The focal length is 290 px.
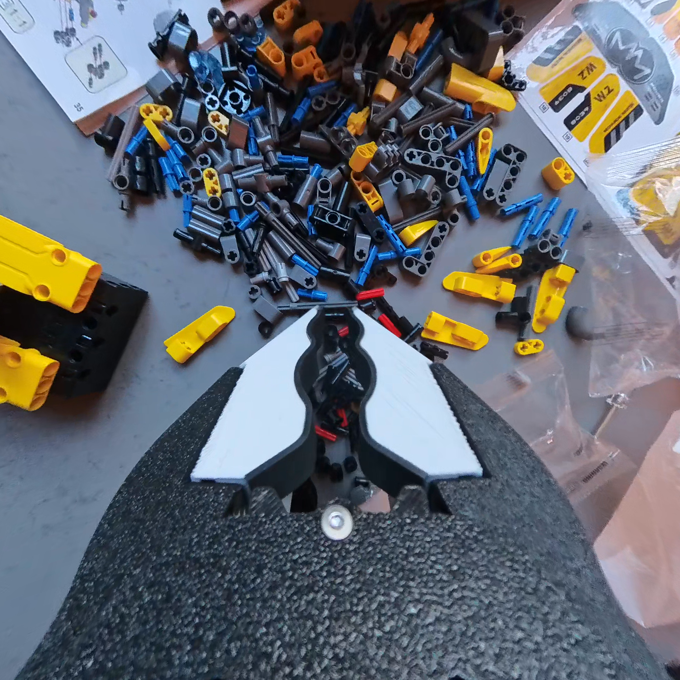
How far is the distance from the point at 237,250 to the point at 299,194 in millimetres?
42

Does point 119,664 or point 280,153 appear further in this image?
point 280,153

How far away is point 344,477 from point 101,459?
134 mm

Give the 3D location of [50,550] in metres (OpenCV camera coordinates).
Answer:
(-0.158, 0.115, 0.156)

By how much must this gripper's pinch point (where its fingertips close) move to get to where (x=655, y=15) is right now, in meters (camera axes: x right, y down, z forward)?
(0.177, -0.167, 0.007)

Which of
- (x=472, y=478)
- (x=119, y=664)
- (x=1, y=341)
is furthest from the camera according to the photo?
(x=1, y=341)

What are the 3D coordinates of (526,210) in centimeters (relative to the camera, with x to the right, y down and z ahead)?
(10.7, -7.4, 16.3)

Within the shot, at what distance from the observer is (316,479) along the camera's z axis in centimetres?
16.3

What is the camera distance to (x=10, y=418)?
0.492ft

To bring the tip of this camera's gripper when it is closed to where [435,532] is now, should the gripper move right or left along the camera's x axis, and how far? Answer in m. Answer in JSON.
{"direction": "right", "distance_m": 0.017}

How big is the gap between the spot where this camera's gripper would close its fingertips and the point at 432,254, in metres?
0.060

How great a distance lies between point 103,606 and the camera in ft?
0.146

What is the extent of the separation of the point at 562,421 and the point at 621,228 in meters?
0.126

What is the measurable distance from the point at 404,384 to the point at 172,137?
16.4cm

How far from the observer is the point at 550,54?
15.7 centimetres

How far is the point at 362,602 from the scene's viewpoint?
1.67 inches

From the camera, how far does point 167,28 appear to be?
13.7cm

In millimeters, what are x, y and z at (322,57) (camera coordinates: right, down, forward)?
(-9, -144, 145)

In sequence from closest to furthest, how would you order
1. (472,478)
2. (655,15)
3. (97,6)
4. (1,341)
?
(472,478) → (1,341) → (97,6) → (655,15)

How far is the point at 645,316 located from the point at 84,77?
326 mm

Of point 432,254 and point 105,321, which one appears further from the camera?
point 432,254

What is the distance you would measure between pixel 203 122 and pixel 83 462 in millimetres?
191

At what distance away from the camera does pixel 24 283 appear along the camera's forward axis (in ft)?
0.383

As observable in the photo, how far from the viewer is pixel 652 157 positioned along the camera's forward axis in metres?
0.143

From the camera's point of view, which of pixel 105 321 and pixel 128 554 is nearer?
pixel 128 554

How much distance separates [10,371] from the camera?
4.67 inches

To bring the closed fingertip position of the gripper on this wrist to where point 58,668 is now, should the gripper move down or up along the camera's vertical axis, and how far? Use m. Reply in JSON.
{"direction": "down", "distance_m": 0.059}
